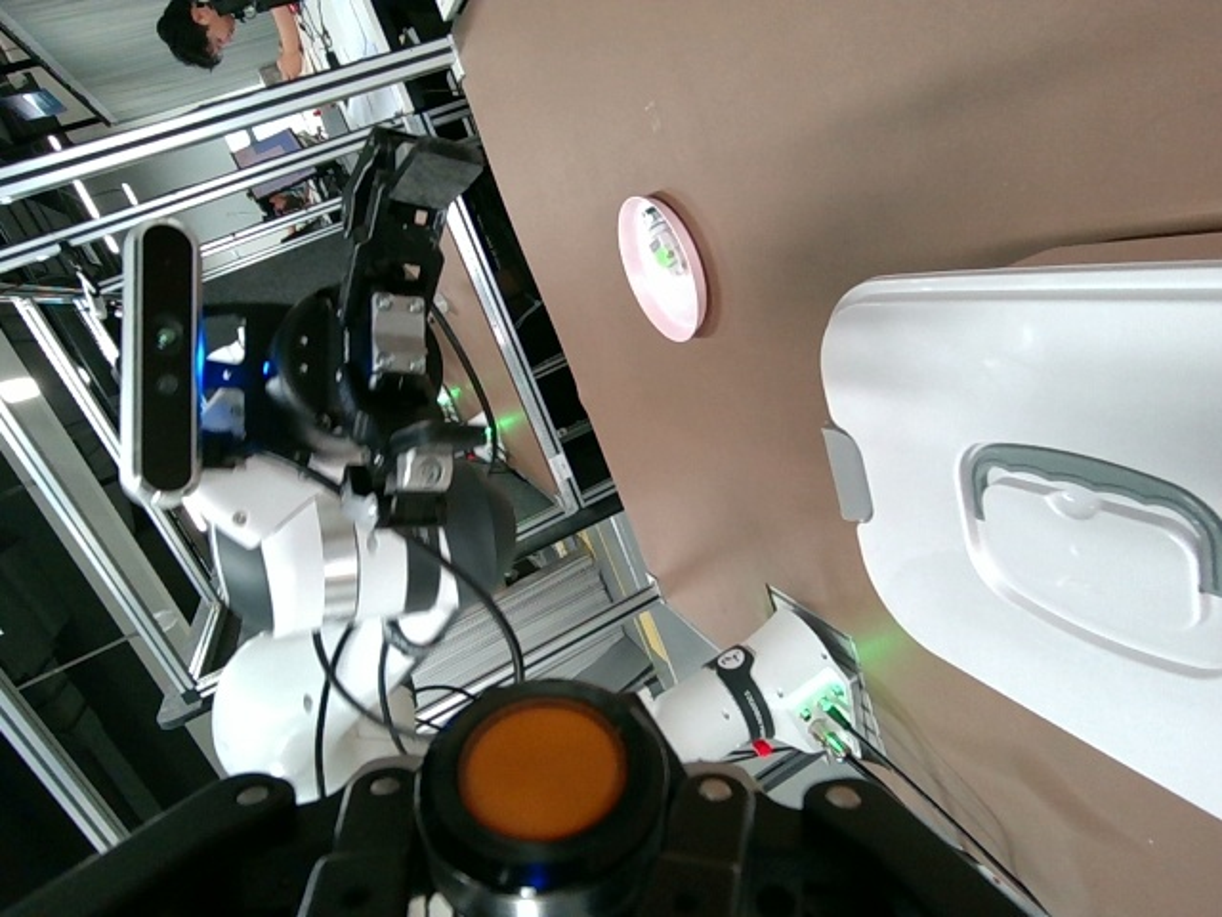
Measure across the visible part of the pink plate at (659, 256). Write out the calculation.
Real span: about 17.7 cm
Edge pixels: (640, 198), (687, 339)
Span in the image = sqrt((687 - 640)^2 + (339 - 198)^2) = 149 px
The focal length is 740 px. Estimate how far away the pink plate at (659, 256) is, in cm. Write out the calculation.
Distance = focal length * real span / span in the image = 740 * 17.7 / 149 = 87.9 cm
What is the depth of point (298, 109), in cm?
127.0
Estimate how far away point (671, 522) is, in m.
1.366
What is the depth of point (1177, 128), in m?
0.356
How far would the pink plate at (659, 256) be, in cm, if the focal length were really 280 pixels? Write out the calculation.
Distance = focal length * real span / span in the image = 280 * 17.7 / 149 = 33.3 cm
